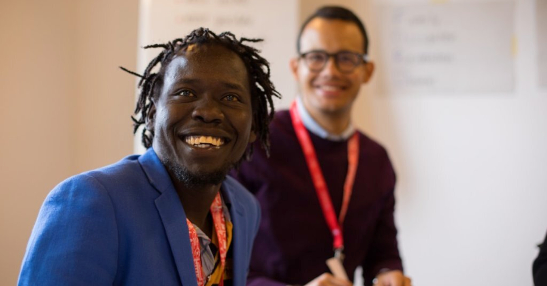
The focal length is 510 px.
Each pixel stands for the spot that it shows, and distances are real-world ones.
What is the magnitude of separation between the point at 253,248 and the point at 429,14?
1933 millimetres

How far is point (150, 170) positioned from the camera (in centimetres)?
125

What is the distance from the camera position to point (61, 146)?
2727 mm

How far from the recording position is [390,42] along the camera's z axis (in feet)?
10.5

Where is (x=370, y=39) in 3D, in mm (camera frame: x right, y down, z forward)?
(607, -649, 3219)

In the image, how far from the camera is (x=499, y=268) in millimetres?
3070

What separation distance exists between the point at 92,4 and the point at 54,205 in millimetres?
2122

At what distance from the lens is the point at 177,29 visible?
278 centimetres

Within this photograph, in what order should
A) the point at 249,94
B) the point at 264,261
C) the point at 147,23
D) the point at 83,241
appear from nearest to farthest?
the point at 83,241
the point at 249,94
the point at 264,261
the point at 147,23

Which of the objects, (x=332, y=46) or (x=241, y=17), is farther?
(x=241, y=17)

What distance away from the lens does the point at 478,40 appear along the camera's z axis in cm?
312

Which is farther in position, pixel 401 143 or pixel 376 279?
pixel 401 143

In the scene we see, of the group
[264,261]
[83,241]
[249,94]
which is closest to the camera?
[83,241]

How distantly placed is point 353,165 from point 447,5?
150 cm

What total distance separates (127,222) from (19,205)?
157cm

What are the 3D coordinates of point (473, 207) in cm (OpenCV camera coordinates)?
(122, 39, 312)

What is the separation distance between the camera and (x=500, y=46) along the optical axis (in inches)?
122

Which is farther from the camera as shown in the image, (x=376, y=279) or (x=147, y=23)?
(x=147, y=23)

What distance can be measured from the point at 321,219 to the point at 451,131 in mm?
1436

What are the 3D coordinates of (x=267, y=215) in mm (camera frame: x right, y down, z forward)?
(-23, 293, 2059)

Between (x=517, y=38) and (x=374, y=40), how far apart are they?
85cm

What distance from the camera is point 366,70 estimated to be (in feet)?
7.63

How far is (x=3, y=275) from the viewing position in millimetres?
2303
